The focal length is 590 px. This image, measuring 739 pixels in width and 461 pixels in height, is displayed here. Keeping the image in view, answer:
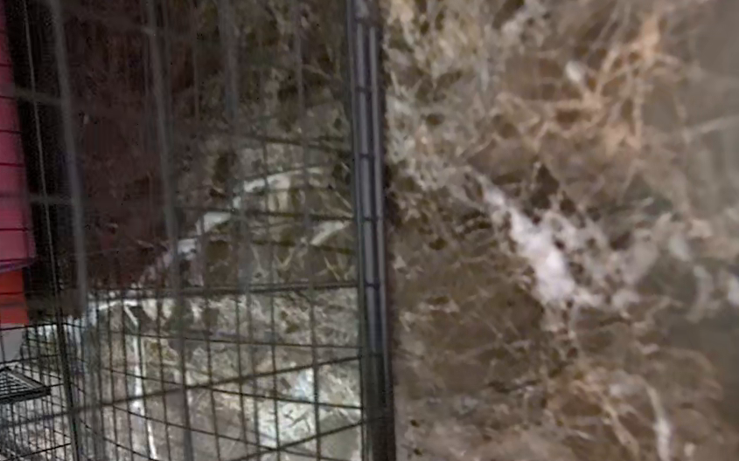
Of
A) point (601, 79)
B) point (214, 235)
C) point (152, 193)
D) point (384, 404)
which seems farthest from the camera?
point (152, 193)

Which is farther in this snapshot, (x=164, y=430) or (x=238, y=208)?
(x=164, y=430)

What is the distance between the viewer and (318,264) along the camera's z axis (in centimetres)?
16.0

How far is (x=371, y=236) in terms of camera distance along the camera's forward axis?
0.143 meters

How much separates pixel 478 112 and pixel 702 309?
0.184 ft

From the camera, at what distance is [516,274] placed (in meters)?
0.116

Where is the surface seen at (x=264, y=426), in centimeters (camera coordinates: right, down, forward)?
(-3.2, 5.8, 18.1)

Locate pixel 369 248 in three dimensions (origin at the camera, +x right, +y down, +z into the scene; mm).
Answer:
(0, 5, 143)

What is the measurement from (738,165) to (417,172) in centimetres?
6.5

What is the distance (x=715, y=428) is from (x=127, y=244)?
21.9 centimetres

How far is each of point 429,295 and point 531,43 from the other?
53mm

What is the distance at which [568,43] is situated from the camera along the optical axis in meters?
0.108

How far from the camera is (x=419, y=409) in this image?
0.134 metres

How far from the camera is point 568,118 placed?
10.8 cm

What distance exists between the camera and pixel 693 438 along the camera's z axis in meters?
0.091

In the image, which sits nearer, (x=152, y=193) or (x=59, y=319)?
(x=152, y=193)

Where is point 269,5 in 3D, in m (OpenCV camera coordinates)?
(-0.026, -0.055, 0.171)

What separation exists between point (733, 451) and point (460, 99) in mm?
80

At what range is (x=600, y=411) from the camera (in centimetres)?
10.3

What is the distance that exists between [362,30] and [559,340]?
0.262 ft

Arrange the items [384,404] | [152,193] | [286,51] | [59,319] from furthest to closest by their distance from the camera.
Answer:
1. [59,319]
2. [152,193]
3. [286,51]
4. [384,404]

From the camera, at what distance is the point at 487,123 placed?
121mm
